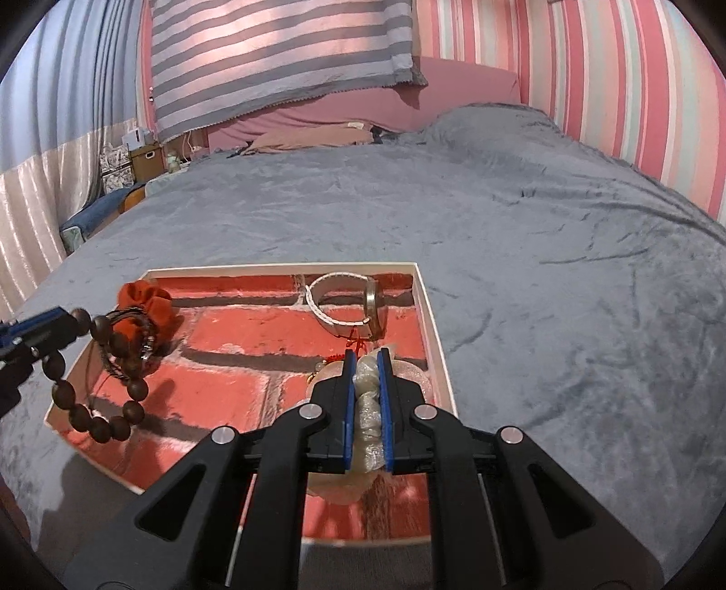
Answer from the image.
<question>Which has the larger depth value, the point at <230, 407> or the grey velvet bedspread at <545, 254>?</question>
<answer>grey velvet bedspread at <545, 254></answer>
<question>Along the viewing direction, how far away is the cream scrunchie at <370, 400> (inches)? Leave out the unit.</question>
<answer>4.2</answer>
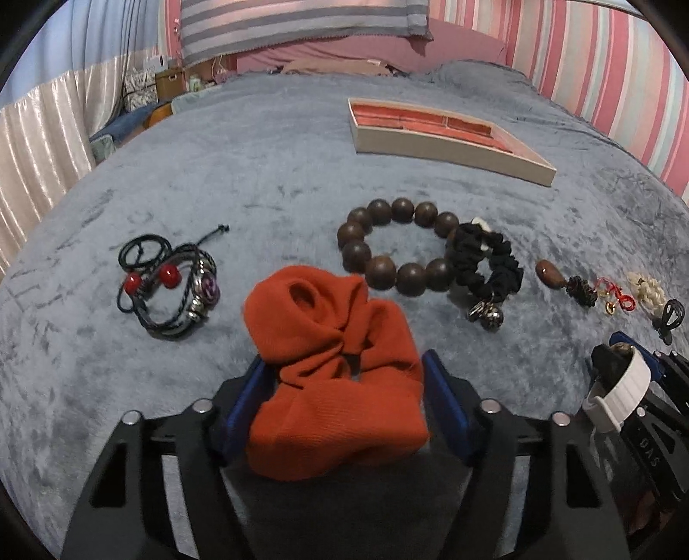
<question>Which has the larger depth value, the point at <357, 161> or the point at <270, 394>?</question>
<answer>point at <357, 161></answer>
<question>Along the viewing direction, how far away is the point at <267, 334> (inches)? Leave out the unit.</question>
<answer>3.6</answer>
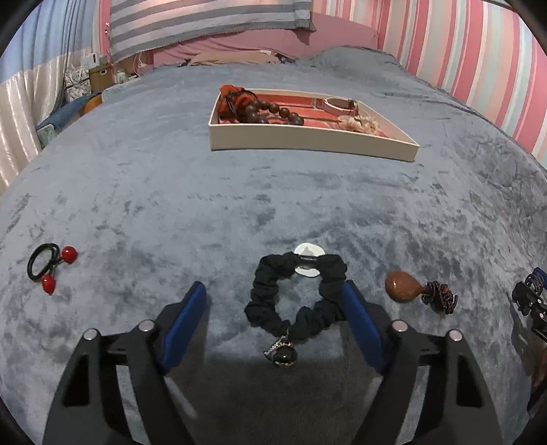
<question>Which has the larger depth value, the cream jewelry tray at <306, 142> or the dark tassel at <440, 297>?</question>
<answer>cream jewelry tray</answer>
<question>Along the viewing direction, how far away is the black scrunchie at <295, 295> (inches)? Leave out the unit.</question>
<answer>5.2</answer>
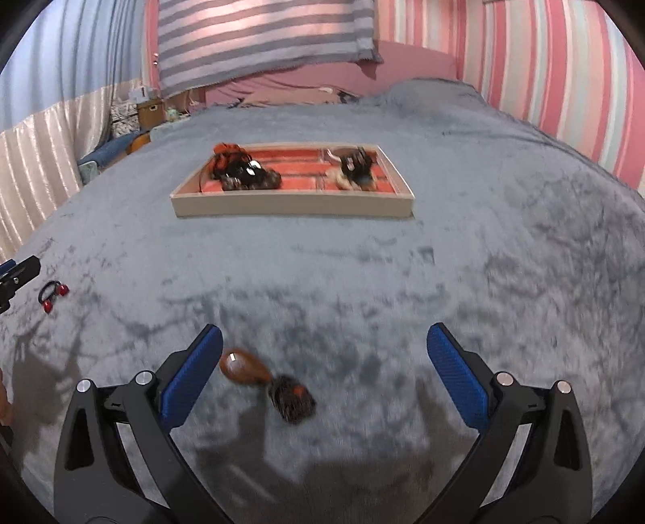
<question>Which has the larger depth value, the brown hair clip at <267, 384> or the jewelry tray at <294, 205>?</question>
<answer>jewelry tray</answer>
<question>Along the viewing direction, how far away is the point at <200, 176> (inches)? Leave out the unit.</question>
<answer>14.6</answer>
